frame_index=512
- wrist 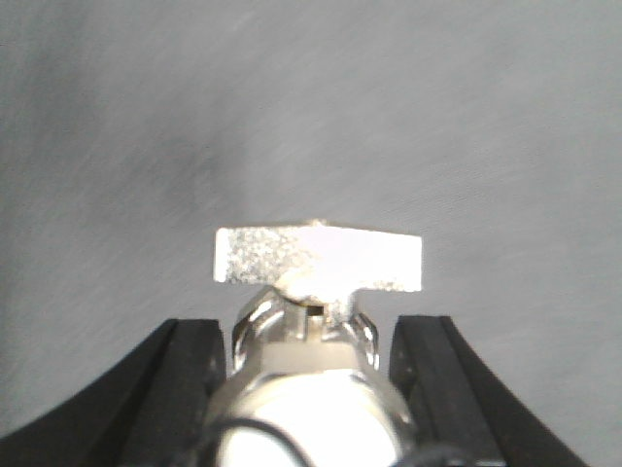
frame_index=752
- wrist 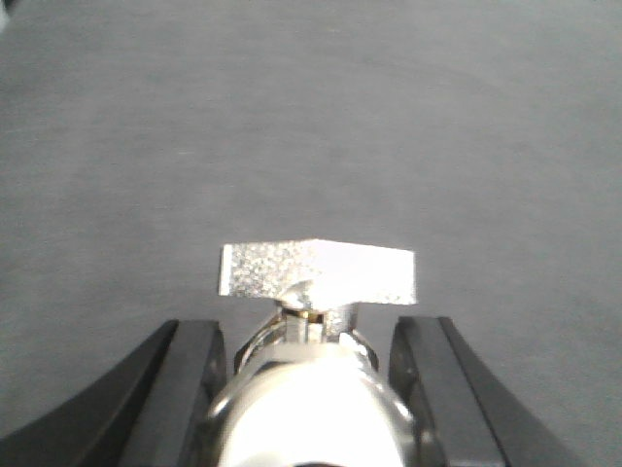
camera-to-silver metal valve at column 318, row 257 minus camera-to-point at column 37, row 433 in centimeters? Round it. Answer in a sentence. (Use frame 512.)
Compared with the point at column 37, row 433, the silver metal valve at column 318, row 257 is farther from the lens by 3cm.
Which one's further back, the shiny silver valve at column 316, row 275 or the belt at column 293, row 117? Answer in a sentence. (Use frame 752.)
In terms of distance to the camera, between the shiny silver valve at column 316, row 275 and the belt at column 293, row 117 the larger belongs to the belt.
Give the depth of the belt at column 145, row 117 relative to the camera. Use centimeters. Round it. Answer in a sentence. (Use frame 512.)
In camera coordinates, the belt at column 145, row 117 has a depth of 25cm.
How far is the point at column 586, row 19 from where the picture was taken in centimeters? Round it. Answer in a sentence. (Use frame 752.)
The point at column 586, row 19 appears at a camera distance of 74cm.
